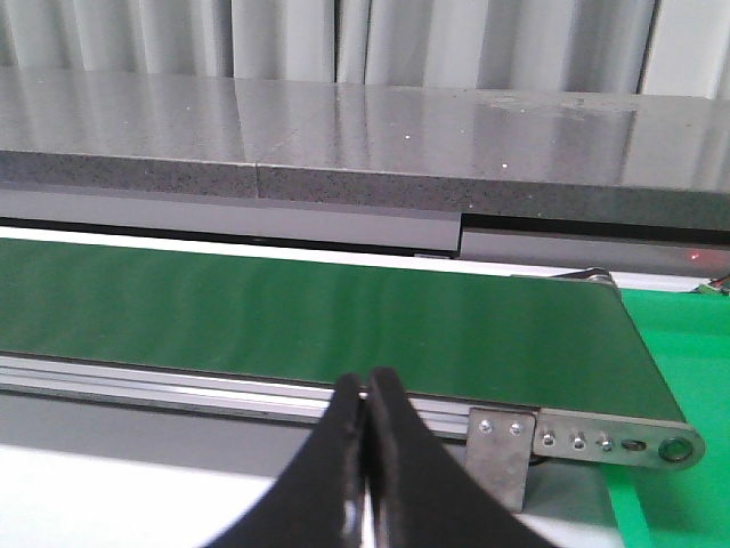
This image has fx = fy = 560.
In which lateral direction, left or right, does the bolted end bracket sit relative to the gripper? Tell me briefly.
Easy: right.
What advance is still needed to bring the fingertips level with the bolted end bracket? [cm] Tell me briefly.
14.9 cm forward.
